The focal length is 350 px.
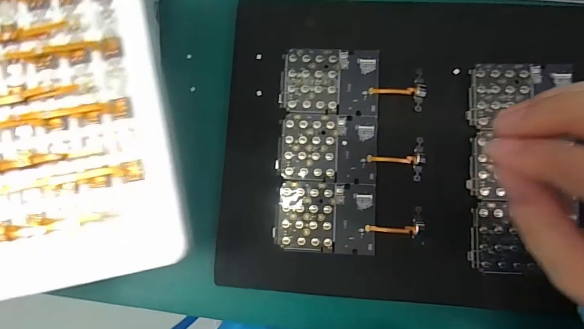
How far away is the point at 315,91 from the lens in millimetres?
286

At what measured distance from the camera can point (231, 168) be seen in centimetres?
30.2

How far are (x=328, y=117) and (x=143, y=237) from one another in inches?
6.66

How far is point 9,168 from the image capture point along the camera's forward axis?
18.0 centimetres

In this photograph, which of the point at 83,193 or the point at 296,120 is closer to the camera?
the point at 83,193

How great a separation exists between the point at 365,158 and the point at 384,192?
0.031m

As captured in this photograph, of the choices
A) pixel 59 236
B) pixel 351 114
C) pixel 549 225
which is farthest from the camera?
pixel 351 114

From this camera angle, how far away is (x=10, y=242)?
0.579ft

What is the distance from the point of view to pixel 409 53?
2.237 ft

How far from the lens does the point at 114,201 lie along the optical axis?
7.22 inches

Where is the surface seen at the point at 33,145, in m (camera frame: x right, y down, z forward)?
(-0.137, -0.010, 0.183)

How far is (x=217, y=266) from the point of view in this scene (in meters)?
0.288

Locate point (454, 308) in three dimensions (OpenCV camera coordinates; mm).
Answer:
(132, 117, 282)

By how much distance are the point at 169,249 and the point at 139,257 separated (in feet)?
0.052

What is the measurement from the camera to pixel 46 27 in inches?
7.36

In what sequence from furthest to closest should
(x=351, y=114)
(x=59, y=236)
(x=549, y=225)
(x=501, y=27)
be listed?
(x=501, y=27), (x=351, y=114), (x=59, y=236), (x=549, y=225)

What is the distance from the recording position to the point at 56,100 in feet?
0.603

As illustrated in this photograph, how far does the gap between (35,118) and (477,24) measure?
672mm

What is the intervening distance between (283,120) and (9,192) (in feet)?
0.605

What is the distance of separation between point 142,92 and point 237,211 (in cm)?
14.5

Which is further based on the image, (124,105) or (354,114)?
(354,114)

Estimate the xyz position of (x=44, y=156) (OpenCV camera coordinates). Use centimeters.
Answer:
(-13.2, -0.5, 18.3)

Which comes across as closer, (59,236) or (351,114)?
(59,236)
